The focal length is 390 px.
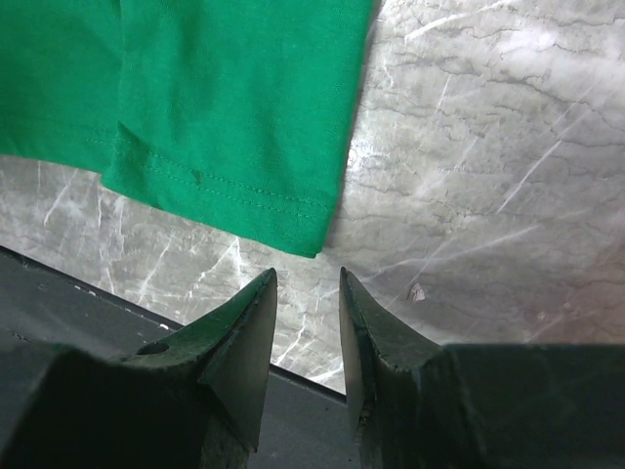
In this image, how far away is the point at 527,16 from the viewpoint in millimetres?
121

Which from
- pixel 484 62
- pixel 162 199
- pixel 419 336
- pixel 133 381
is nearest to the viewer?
pixel 133 381

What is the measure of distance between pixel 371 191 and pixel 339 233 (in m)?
0.02

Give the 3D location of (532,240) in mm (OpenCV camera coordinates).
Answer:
(81, 3, 145)

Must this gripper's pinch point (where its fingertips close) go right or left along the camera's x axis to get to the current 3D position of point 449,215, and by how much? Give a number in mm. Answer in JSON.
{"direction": "right", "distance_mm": 56}

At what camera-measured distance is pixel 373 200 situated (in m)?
0.16

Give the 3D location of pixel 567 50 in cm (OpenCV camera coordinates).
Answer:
(7.9, -5.8, 12.1)

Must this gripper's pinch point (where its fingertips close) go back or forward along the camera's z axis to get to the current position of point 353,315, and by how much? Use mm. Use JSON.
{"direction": "back", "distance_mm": 48}

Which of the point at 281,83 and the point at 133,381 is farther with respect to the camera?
the point at 281,83

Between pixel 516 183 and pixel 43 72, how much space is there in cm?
21.6

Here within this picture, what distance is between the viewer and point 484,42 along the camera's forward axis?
0.415 feet

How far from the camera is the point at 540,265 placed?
0.15m

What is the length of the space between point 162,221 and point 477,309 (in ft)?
0.51

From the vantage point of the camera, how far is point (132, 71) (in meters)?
0.15

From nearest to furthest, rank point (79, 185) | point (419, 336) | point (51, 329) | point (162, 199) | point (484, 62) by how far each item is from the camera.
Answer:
point (419, 336), point (484, 62), point (162, 199), point (79, 185), point (51, 329)

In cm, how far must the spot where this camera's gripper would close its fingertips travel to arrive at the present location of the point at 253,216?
3.9

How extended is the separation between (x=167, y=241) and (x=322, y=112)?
11.0 centimetres

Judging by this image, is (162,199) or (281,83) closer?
(281,83)

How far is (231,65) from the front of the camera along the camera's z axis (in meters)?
0.15

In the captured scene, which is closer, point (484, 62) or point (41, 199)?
point (484, 62)

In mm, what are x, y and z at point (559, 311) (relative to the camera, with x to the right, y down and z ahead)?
(95, 31, 151)

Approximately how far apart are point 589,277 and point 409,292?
0.222ft

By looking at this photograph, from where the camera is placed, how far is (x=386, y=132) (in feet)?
0.48

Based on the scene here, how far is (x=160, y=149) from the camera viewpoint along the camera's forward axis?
16.6 cm

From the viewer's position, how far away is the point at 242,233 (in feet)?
0.57

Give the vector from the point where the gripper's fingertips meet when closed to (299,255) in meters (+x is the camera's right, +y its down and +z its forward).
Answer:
(-0.004, -0.008, 0.022)
